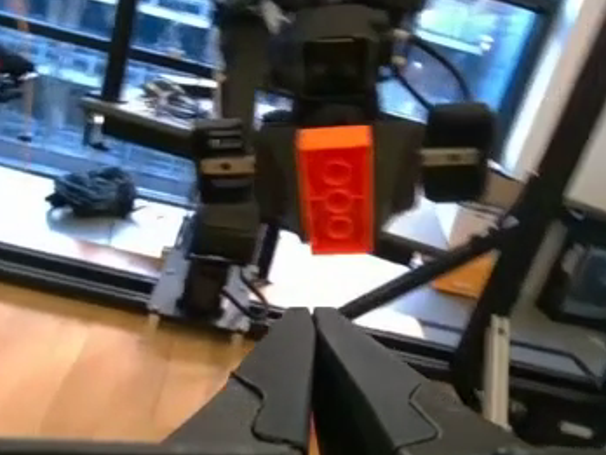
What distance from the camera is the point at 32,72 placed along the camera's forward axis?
2.273m

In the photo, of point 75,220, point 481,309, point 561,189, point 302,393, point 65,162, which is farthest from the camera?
point 65,162

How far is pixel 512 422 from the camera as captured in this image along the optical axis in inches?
31.23

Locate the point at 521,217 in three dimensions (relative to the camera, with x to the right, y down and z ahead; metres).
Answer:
(0.259, -0.012, 0.692)

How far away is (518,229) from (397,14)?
1.245ft

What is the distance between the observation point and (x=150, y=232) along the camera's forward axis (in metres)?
3.033

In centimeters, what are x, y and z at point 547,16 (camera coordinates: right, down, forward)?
(145.7, -126.3, 349.4)

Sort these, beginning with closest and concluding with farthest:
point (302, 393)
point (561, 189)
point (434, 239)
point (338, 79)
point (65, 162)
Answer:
point (302, 393), point (338, 79), point (561, 189), point (434, 239), point (65, 162)

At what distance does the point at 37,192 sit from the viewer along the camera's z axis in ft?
10.007

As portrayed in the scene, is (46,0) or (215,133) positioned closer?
(215,133)

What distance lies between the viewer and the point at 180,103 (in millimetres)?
1243

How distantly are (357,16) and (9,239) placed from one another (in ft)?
1.936

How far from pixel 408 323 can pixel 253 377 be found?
82.6cm

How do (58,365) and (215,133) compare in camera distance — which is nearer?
(215,133)

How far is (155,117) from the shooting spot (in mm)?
1127

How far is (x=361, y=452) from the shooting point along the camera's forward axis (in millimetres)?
70

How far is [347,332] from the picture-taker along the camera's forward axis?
0.303 feet

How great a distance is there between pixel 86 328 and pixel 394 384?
63.3 cm

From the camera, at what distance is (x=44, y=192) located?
3.079 meters

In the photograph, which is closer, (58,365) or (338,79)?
(338,79)

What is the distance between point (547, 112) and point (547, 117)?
0.098 feet

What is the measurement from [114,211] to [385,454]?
3232mm

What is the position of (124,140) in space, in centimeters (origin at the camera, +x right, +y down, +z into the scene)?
(-37.3, -18.1, 115.0)
